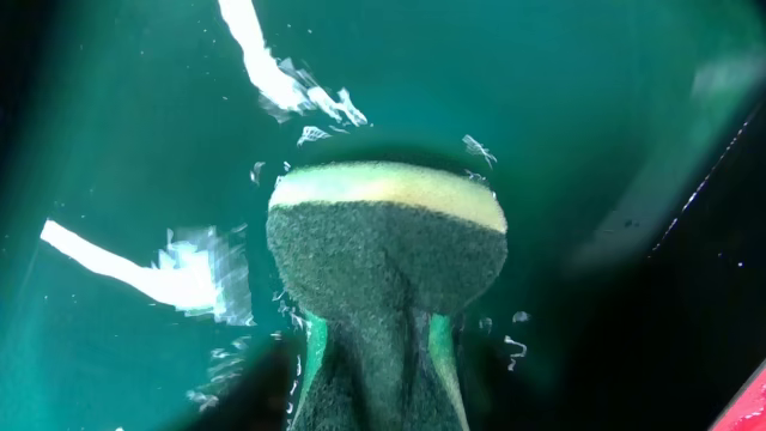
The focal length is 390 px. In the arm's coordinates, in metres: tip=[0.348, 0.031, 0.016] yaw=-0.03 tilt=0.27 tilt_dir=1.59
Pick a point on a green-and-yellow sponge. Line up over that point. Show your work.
Green-and-yellow sponge: pixel (383, 253)
Going straight down, the gripper lands at: (380, 354)
Gap right in the image ≈ 0.001 m
Gap up in the image ≈ 0.028 m
Image right, in the arm's axes = (cos(yaw), sin(yaw)) = (cos(-0.03), sin(-0.03)) = (1.000, -0.030)
Image up, in the arm's axes = (-sin(yaw), cos(yaw)) = (0.030, 1.000)
Move = gap right × image right + gap up × image up = 0.001 × (1.000, -0.030) + 0.028 × (0.030, 1.000) = (0.002, 0.028) m
Goal = tip + move = (0.348, 0.031) + (0.002, 0.028) = (0.350, 0.059) m
Length of the move = √(0.002² + 0.028²) = 0.028 m
Lined up to begin with (within 0.02 m)? 0.028 ≥ 0.02, so no
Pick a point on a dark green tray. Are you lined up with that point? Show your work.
Dark green tray: pixel (121, 144)
Going straight down, the gripper lands at: (380, 354)
Gap right in the image ≈ -0.074 m
Gap up in the image ≈ 0.050 m
Image right, in the arm's axes = (cos(yaw), sin(yaw)) = (cos(-0.03), sin(-0.03)) = (1.000, -0.030)
Image up, in the arm's axes = (-sin(yaw), cos(yaw)) = (0.030, 1.000)
Move = gap right × image right + gap up × image up = -0.074 × (1.000, -0.030) + 0.050 × (0.030, 1.000) = (-0.072, 0.052) m
Goal = tip + move = (0.348, 0.031) + (-0.072, 0.052) = (0.276, 0.083) m
Length of the move = √((-0.072)² + 0.052²) = 0.089 m
Lined up (within 0.02 m)? 0.089 ≥ 0.02, so no
